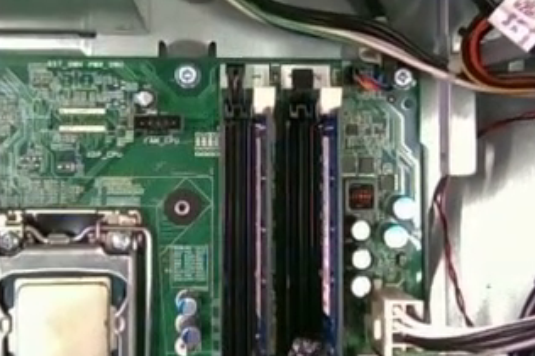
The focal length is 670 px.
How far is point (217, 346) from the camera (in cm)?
22.0
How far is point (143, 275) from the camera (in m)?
0.22
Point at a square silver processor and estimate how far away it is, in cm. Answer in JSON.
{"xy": [60, 339], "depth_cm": 21.2}
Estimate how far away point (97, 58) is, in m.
0.22
